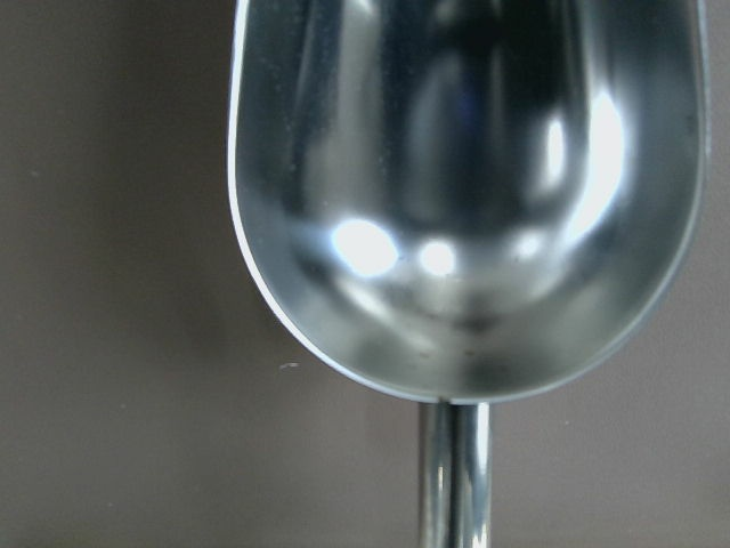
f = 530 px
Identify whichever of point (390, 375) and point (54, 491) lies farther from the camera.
point (54, 491)
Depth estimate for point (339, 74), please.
12.3 cm
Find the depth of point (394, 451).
19.9 cm
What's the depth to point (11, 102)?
15.2 cm
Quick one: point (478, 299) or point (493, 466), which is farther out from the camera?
point (493, 466)
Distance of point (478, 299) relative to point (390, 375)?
2.9 cm
